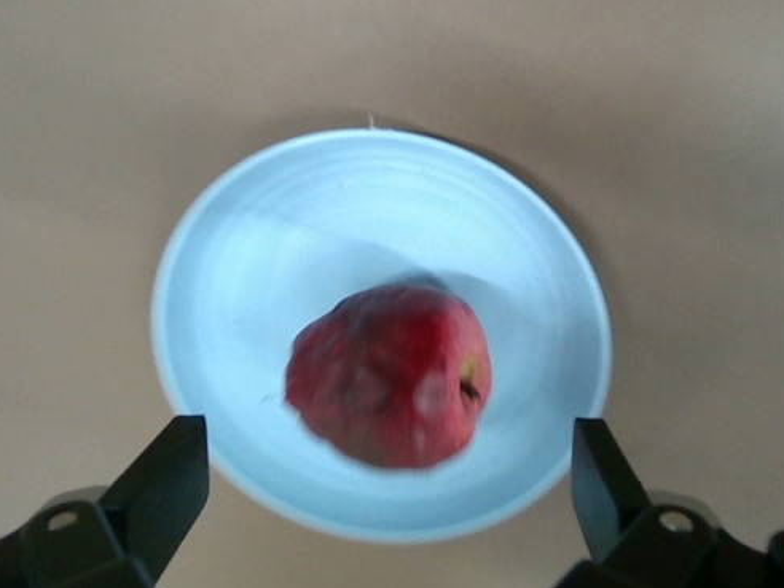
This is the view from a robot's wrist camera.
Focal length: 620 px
Prompt: How wide is the apple from the gripper's point of view?
Response: Somewhere near 7.7 cm.

Prompt: Let me know the depth of the apple.
Response: 21.7 cm, roughly.

Prompt: camera to the blue plate distance pls
Response: I'd say 27.6 cm.

